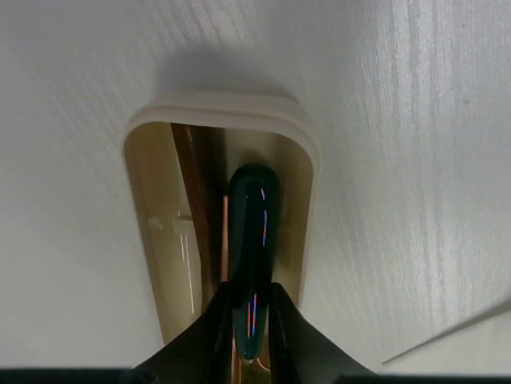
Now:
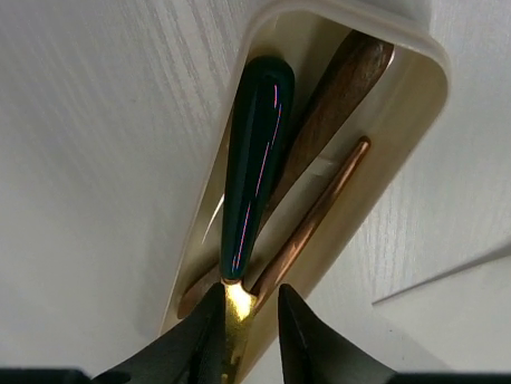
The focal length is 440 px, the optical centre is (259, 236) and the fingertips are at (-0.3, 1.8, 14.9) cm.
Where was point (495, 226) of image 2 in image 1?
[495, 280]
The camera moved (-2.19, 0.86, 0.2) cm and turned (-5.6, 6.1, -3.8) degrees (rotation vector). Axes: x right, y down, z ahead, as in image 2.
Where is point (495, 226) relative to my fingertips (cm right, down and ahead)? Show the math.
Same point in image 1: (495, 280)
Lens distortion: small
Corrected for the turn = (495, 280) rotated by (5.6, -6.1, 3.8) degrees = (435, 249)
Shift in x = 435 - 495 = -60 px
Pixels from centre = 435 - 259 = 176 px
Depth = (focal length * move right - pixels from centre * move ahead) / shift = (440 * (-2.19) - 176 * 0.2) / (-60) = (-963.6 - 35.2) / (-60) = -998.8 / (-60) = 16.6 cm
Right of the camera = (x - centre x) * depth / focal length = (495 - 259) * 16.6 / 440 = 8.9 cm
Down from the camera = (y - centre y) * depth / focal length = (226 - 236) * 16.6 / 440 = -0.4 cm
Offset = (right, down, depth) - fingertips = (8.9, -0.4, 16.6) - (-0.3, 1.8, 14.9) = (9.2, -2.2, 1.7) cm
Is that point where the fingertips would close? no
